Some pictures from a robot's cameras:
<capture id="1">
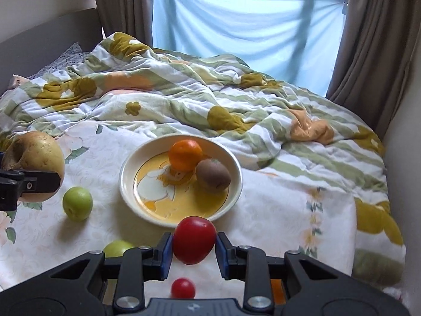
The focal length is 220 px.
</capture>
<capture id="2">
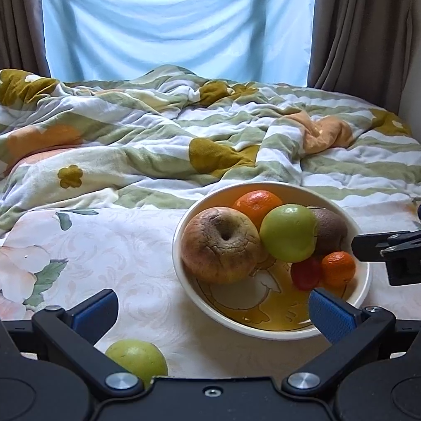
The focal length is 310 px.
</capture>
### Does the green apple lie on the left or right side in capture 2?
Right

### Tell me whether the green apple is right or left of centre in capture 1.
Left

